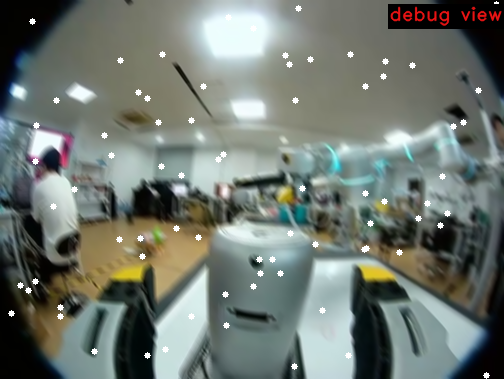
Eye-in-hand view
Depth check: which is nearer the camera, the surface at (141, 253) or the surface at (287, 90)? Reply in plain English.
the surface at (141, 253)
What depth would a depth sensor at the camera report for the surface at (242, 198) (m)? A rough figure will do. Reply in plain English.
The surface at (242, 198) sits about 3.9 m away.
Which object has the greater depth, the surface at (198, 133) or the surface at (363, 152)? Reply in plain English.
Looks like the surface at (198, 133).
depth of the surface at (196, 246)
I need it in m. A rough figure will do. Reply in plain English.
2.7 m, roughly.
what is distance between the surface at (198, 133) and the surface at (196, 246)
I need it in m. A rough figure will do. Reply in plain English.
It comes to 3.0 m.
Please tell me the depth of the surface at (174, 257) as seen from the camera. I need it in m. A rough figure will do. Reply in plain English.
Approximately 2.1 m.
